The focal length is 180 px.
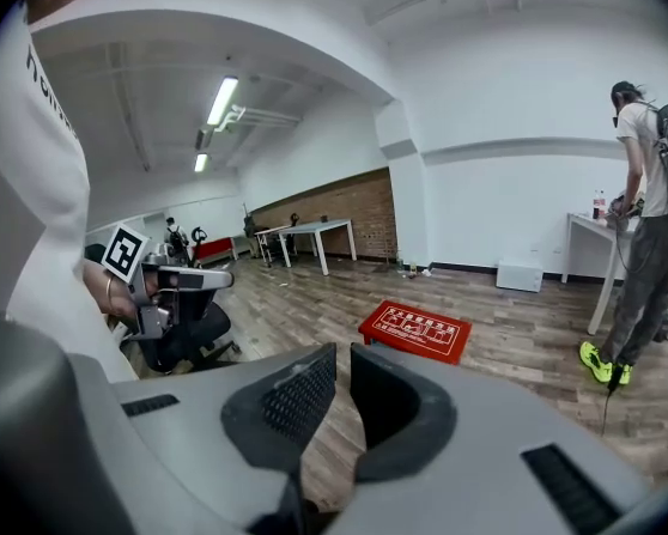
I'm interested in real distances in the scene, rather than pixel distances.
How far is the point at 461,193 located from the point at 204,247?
6.12 meters

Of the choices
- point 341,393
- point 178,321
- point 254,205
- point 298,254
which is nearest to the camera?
point 178,321

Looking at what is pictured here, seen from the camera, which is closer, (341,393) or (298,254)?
(341,393)

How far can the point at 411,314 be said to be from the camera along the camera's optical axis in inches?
25.49

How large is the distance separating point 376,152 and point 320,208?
1576mm

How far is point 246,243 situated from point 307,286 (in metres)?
4.26

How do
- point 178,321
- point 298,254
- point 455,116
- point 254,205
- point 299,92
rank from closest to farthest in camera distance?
point 178,321
point 455,116
point 299,92
point 298,254
point 254,205

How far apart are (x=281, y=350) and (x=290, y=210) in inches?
137.43

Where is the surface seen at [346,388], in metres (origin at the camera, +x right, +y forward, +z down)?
(0.066, 0.948, 0.699)

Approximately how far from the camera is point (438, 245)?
2129 millimetres

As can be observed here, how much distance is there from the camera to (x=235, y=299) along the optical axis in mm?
2426

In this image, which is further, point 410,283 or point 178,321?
point 410,283

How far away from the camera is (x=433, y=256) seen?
7.301 ft

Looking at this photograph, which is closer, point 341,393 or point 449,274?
point 341,393

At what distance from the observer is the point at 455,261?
203.6 centimetres

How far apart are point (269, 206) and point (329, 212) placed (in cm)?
232.5

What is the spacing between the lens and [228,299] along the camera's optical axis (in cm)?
248.1

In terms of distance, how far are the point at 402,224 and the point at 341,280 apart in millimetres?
1105

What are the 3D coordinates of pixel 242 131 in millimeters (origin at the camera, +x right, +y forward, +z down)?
(-2115, 3254, -3043)

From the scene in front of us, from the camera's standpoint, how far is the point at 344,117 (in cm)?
225.8

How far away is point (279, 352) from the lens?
133.0 cm

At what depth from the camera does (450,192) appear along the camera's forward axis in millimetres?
1796

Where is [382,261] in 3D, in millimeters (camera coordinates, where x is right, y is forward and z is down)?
(780, 2855, -92)
